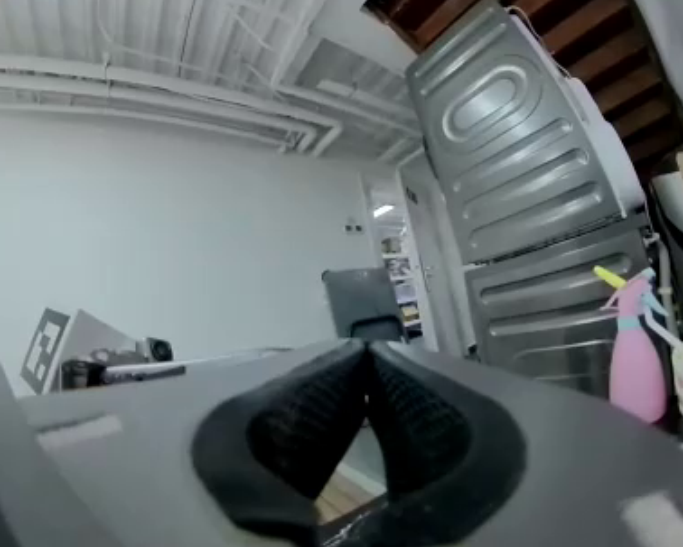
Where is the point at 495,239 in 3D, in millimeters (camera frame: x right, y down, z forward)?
(446, -85, 715)

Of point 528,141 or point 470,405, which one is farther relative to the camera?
point 528,141

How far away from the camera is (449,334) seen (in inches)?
106.84

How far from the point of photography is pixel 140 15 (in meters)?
1.037

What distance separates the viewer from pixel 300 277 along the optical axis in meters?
2.118

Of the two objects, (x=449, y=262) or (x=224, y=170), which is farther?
(x=449, y=262)

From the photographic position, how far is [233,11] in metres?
1.147

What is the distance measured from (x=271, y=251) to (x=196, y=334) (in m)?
0.777

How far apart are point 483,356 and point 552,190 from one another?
0.529 meters

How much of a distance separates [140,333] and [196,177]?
1124 mm

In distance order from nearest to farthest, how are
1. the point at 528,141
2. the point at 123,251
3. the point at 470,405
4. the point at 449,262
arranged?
the point at 470,405, the point at 528,141, the point at 123,251, the point at 449,262

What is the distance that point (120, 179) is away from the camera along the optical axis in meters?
1.542

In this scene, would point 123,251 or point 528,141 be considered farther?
point 123,251

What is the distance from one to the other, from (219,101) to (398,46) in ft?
4.498

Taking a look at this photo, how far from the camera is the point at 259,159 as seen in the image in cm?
213.3

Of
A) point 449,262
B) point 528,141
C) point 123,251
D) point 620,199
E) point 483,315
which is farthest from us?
point 449,262

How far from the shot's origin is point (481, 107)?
0.675m

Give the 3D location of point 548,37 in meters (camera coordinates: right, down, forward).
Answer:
(1.240, -1.348, 0.955)

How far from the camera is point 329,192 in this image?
2.447m

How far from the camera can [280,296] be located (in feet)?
6.586

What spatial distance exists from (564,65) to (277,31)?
196.9cm

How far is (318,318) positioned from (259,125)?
66.45 inches

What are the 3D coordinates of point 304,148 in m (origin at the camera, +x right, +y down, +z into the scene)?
(-0.361, -1.129, 2.325)
